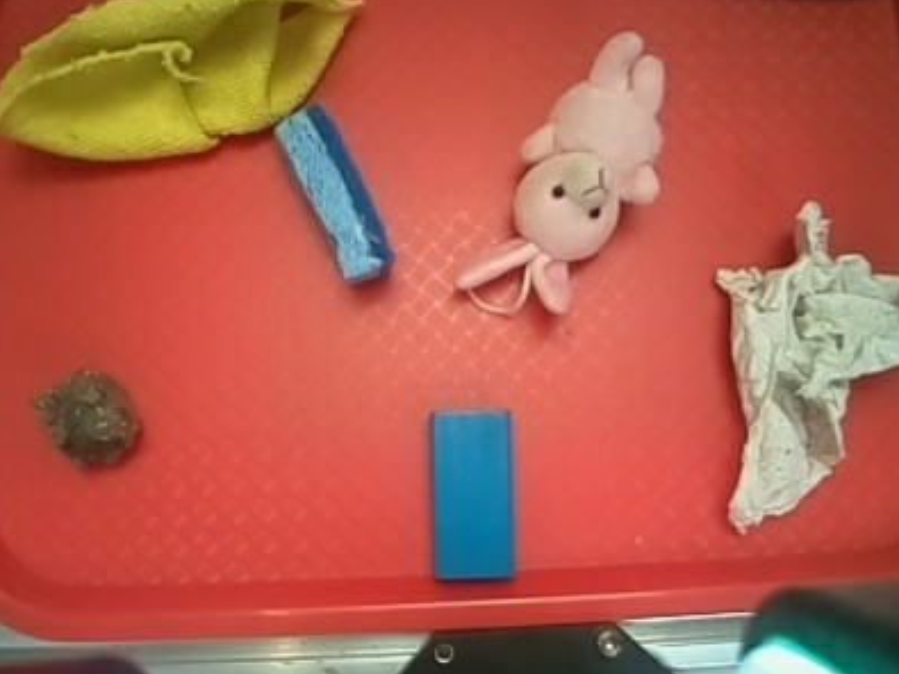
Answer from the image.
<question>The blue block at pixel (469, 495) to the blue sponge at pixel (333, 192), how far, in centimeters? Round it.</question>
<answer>12 centimeters</answer>
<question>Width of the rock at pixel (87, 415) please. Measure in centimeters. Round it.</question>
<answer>3 centimeters</answer>
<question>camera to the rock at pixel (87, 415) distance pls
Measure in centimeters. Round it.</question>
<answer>27 centimeters</answer>
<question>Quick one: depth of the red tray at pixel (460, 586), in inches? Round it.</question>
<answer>11 inches</answer>
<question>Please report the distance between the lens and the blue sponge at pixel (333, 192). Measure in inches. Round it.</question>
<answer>10 inches</answer>
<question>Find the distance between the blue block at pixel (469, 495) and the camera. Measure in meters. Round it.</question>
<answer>0.27 meters</answer>
